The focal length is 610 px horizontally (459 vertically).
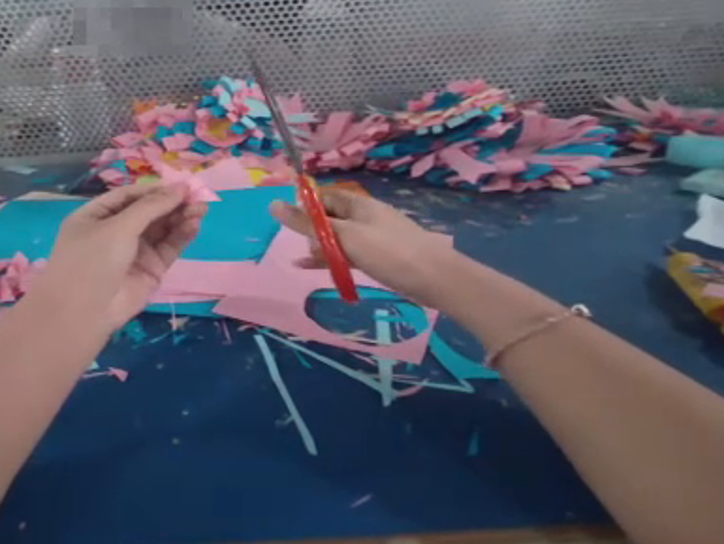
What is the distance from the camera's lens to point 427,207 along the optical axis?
603 millimetres

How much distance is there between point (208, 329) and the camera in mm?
398

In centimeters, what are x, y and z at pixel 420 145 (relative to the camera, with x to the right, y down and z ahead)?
(6.1, -17.7, 68.1)

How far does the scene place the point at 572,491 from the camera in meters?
0.329

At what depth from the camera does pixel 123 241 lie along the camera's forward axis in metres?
0.296

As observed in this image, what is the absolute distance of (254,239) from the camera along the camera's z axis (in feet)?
1.664

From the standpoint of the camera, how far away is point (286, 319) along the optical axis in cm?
41.3

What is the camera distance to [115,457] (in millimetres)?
300

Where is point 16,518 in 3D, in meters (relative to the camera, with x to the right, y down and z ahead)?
(-0.149, 0.145, 0.266)

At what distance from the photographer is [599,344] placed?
318 millimetres

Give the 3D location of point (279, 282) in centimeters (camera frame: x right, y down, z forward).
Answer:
(-5.8, 1.1, 44.8)

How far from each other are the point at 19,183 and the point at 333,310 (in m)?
0.428

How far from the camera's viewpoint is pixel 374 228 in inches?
13.61
